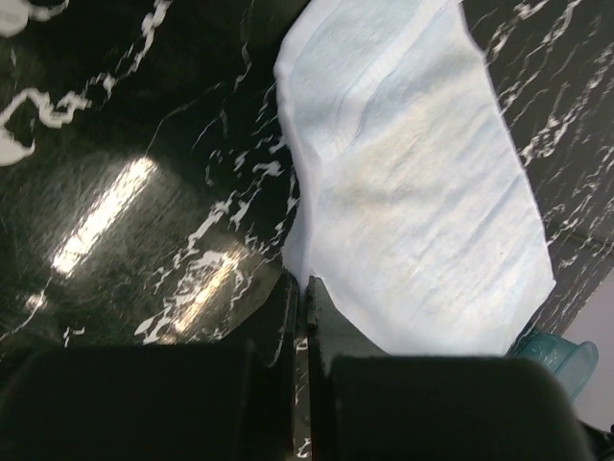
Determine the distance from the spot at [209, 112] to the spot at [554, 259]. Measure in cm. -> 64.4
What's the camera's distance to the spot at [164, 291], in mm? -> 263
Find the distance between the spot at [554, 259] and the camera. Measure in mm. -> 638
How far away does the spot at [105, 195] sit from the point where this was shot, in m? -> 0.217
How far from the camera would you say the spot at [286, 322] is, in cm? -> 9.3
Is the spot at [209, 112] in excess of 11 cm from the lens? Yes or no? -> yes
